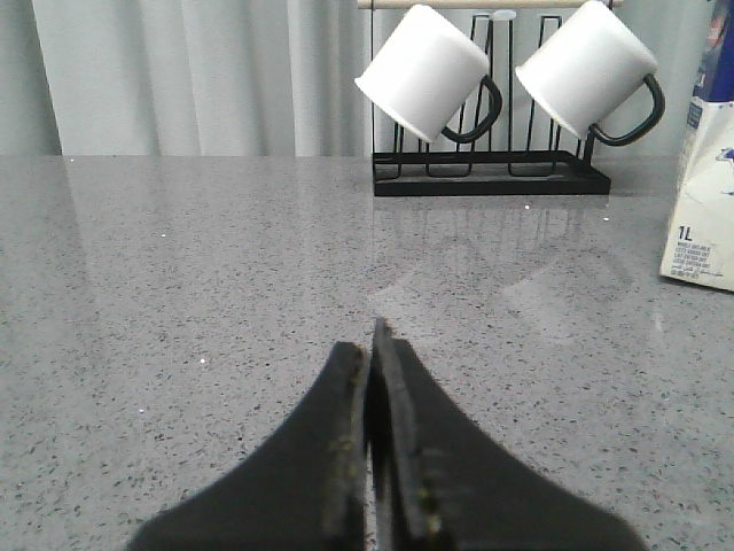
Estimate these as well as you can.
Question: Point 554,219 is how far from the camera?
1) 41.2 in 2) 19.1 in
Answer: 2

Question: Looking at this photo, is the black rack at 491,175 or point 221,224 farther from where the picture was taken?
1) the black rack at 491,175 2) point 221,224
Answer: 1

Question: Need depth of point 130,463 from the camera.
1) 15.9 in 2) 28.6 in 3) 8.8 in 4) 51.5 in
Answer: 3

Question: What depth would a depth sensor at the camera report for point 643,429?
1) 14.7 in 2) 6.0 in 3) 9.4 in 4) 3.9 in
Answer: 3

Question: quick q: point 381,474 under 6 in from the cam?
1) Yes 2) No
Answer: 1

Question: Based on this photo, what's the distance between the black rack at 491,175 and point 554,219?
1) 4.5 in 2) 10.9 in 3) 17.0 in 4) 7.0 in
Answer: 1

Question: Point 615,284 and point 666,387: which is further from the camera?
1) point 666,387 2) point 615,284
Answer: 2

